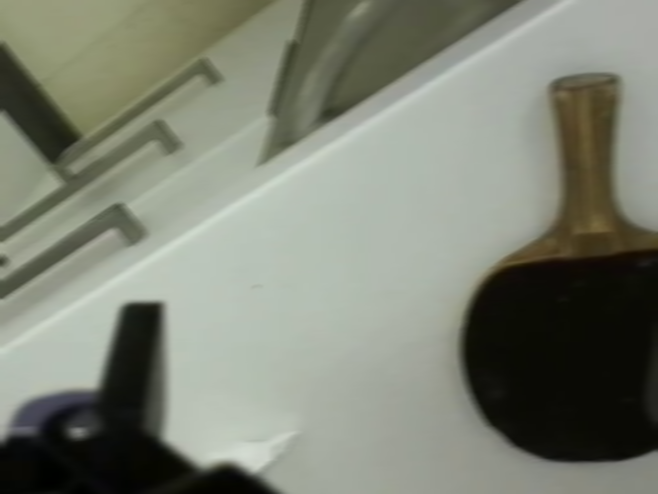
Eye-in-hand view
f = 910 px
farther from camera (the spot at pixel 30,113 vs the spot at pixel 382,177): spot at pixel 30,113
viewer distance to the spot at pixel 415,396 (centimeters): 58
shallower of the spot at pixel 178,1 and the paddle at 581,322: paddle at 581,322
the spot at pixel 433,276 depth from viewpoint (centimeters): 54
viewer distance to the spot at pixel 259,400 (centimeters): 58
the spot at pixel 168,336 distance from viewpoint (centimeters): 56
